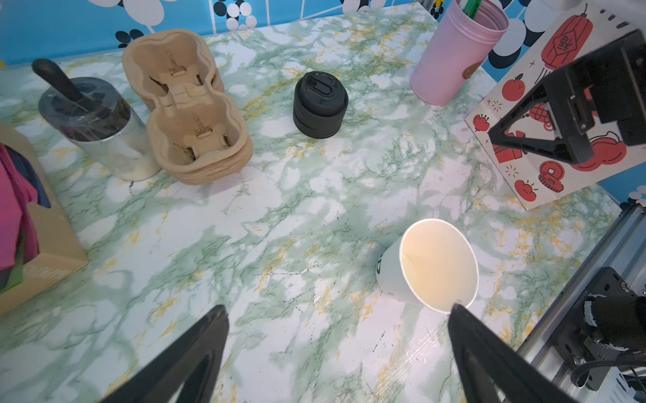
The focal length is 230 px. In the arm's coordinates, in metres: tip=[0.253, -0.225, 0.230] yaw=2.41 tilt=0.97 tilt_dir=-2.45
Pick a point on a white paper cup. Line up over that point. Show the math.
White paper cup: pixel (427, 267)
Where the gripper would land: (300, 315)
Error right in the picture ≈ 0.168 m
Error up in the picture ≈ 0.053 m
Picture right, in the arm's axes = (cos(yaw), sin(yaw)) = (cos(2.41), sin(2.41)) = (-0.744, 0.668)
Picture up, in the arm's axes = (-sin(yaw), cos(yaw)) = (-0.668, -0.744)
Move = error right · picture right + error up · picture up = 0.168 · (-0.744, 0.668) + 0.053 · (-0.668, -0.744) = (-0.160, 0.073) m
Target = tip + move = (0.253, -0.225) + (-0.160, 0.073) = (0.093, -0.152) m
Distance to move = √((-0.160)² + 0.073²) = 0.176 m
Lined up to begin with (within 0.02 m)? 0.176 ≥ 0.02, so no
